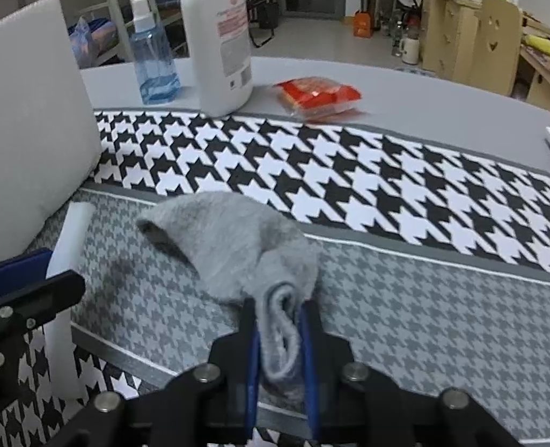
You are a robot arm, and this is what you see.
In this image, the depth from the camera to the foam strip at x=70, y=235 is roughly 15.4 cm.
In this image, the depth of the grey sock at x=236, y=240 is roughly 16.5 cm.
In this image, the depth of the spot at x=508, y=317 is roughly 14.8 cm.
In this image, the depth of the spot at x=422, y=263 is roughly 18.1 cm.
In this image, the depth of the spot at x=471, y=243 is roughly 18.6 cm.
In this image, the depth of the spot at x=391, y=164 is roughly 24.2 cm.
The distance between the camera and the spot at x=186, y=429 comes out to 5.6 cm.
